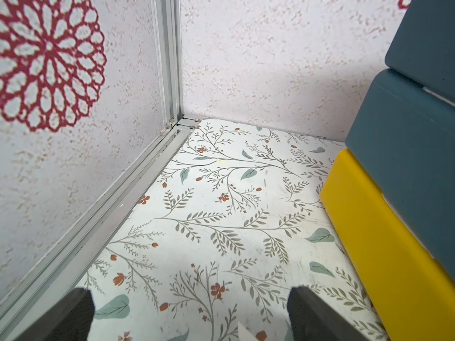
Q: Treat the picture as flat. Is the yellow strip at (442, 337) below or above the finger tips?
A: below
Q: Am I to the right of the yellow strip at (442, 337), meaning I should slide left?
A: no
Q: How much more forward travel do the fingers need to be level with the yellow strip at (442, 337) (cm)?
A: around 1.3 centimetres
